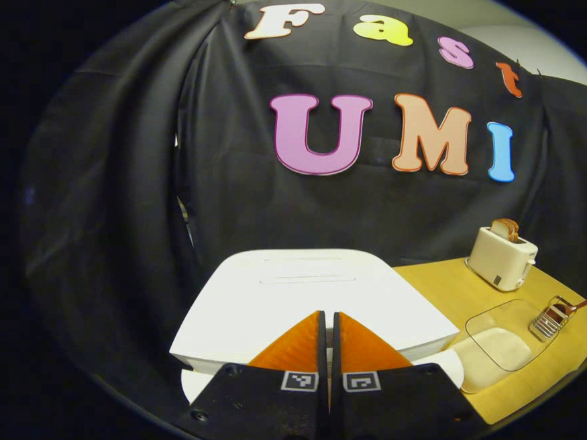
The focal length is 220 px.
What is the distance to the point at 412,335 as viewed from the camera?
0.398ft

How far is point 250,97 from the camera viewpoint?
540mm

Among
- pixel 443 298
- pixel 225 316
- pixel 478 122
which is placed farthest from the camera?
pixel 478 122

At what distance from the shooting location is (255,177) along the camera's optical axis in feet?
1.96

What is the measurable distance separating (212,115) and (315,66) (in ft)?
1.13

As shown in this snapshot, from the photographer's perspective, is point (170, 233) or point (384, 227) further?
point (384, 227)

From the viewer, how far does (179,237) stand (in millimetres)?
571

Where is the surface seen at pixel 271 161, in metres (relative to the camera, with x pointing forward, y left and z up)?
(0.599, 0.068, 0.189)

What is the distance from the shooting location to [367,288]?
200mm

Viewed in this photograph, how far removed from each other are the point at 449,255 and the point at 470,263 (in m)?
0.14

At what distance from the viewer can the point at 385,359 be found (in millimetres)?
75

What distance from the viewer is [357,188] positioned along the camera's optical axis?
0.61 meters

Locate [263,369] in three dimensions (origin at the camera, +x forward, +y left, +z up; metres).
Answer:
(0.068, 0.016, -0.069)

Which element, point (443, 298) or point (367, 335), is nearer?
point (367, 335)

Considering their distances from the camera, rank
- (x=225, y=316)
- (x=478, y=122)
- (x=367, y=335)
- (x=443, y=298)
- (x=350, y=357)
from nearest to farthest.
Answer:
(x=350, y=357) < (x=367, y=335) < (x=225, y=316) < (x=443, y=298) < (x=478, y=122)

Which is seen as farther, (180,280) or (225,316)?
(180,280)

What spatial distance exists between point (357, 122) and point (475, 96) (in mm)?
506

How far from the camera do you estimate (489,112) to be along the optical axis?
440 millimetres

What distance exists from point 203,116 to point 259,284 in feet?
1.77

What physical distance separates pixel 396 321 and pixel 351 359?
87 mm

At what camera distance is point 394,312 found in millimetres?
154

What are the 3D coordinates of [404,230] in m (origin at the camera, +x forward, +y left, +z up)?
(0.643, -0.368, -0.039)

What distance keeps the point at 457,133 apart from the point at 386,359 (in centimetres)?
77.0
